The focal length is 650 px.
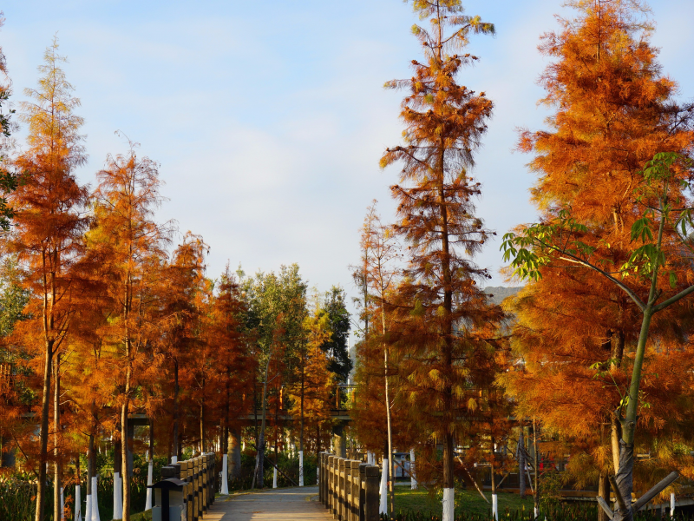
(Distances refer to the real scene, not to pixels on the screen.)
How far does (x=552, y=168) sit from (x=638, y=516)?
984 cm

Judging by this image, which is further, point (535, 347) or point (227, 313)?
point (227, 313)

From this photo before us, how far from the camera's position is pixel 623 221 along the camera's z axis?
13453mm

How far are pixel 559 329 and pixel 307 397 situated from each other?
97.9 ft

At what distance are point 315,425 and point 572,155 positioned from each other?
2941cm

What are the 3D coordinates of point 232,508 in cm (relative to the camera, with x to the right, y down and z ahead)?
(-305, 658, 1718)

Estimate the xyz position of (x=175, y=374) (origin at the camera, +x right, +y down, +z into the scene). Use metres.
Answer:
(-6.93, 4.61, 26.10)

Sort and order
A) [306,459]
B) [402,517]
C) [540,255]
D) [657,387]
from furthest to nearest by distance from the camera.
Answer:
[306,459] > [402,517] > [657,387] > [540,255]

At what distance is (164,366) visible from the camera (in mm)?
23928

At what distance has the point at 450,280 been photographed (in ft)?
53.9

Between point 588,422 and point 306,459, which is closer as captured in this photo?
point 588,422

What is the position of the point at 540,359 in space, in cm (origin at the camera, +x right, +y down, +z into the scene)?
(429, 219, 1458)

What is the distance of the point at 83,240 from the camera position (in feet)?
55.6

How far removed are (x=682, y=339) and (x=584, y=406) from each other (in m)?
2.61

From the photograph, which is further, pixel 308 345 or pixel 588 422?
pixel 308 345

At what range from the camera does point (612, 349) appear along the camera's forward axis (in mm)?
14016

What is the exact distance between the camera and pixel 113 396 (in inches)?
806

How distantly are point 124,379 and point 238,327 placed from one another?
773 inches

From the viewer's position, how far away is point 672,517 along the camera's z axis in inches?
686

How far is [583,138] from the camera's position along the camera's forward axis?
14813mm

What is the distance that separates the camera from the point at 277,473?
131 ft

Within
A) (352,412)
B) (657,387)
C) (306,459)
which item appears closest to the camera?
(657,387)

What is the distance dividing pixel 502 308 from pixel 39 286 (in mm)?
11811
